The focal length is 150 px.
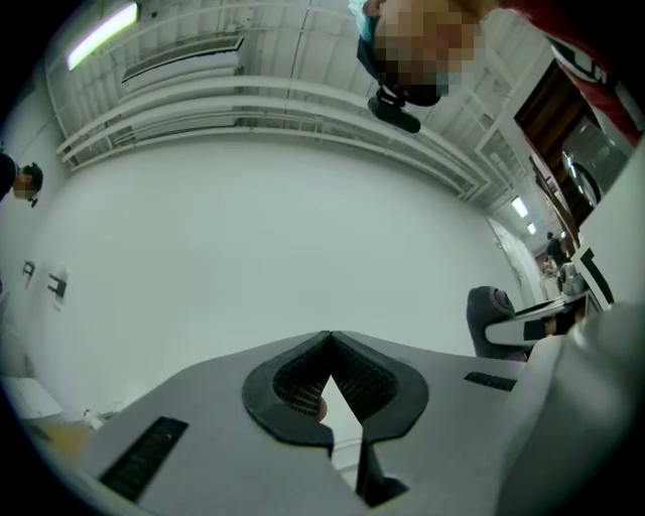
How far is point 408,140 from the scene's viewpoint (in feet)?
3.564

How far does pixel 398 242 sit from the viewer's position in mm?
848

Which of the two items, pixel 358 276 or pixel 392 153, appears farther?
pixel 392 153

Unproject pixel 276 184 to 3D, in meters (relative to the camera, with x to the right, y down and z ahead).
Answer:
(-0.289, -0.428, 0.837)

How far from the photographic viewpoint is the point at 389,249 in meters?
0.801

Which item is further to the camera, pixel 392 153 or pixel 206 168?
pixel 392 153

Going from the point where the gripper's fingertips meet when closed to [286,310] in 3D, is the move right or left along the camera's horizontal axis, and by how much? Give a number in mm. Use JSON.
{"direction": "left", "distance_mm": 147}

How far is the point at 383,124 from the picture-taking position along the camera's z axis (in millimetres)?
982

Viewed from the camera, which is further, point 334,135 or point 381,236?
point 334,135

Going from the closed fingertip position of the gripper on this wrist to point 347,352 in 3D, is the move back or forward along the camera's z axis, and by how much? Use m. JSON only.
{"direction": "back", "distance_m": 0.025}

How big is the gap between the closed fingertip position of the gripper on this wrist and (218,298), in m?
0.551

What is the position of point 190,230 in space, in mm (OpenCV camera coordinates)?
(-627, -123, 570)

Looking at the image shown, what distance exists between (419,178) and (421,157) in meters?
0.309

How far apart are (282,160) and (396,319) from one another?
1.206 meters

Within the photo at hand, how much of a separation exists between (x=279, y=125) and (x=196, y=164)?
77.5cm

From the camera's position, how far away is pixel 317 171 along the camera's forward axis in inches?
38.95

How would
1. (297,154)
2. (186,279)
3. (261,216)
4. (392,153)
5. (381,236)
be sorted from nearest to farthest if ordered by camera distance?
(186,279), (261,216), (381,236), (297,154), (392,153)

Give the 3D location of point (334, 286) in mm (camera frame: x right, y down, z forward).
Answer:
(37, 125, 620)

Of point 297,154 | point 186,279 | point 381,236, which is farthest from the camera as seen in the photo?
point 297,154

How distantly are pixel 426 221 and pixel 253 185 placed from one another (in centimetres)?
125.3

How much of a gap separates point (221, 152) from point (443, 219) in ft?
6.388

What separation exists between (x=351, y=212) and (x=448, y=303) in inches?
31.22

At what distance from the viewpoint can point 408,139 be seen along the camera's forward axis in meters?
1.077

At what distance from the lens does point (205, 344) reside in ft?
1.273

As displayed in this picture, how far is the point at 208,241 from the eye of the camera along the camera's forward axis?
572mm

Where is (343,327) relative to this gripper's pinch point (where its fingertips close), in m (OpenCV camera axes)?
(0.060, 0.214, 0.432)

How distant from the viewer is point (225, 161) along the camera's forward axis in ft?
2.762
